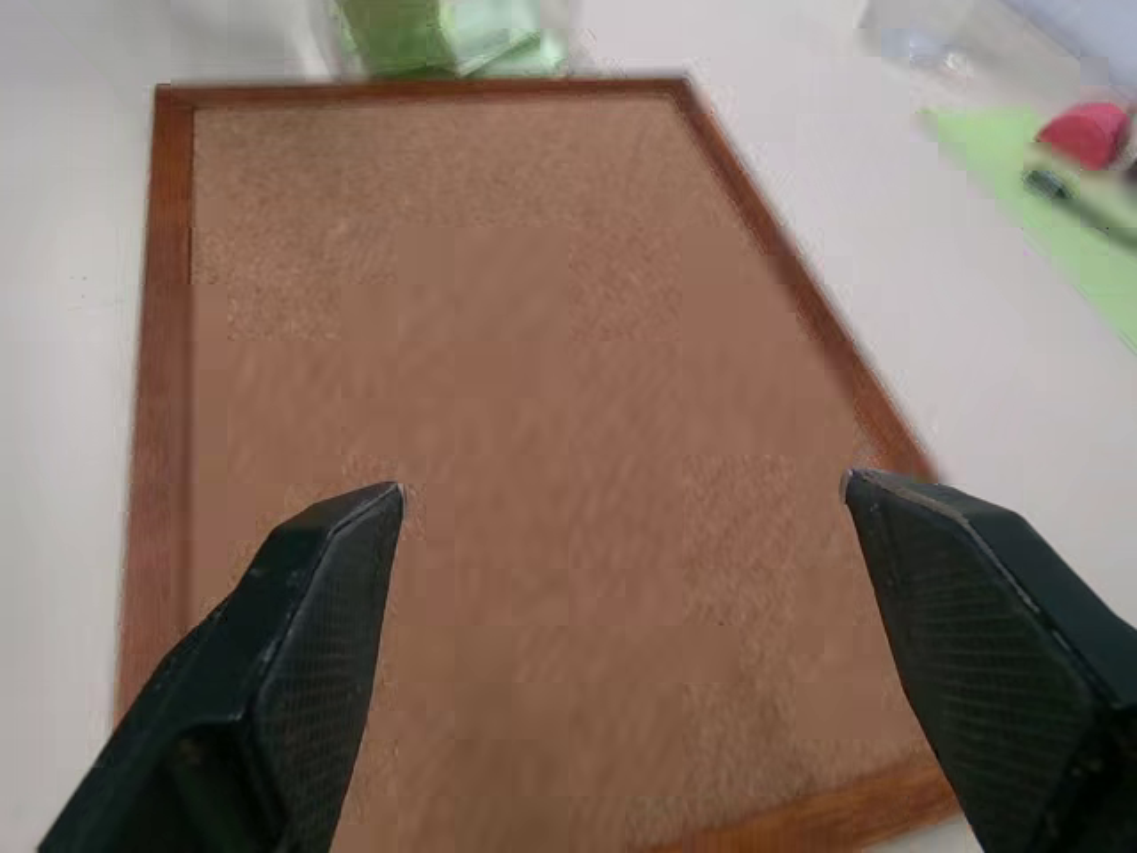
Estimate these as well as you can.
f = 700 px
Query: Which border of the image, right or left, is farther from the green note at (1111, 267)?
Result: Left.
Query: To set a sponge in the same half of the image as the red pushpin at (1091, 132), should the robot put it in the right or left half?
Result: Right.
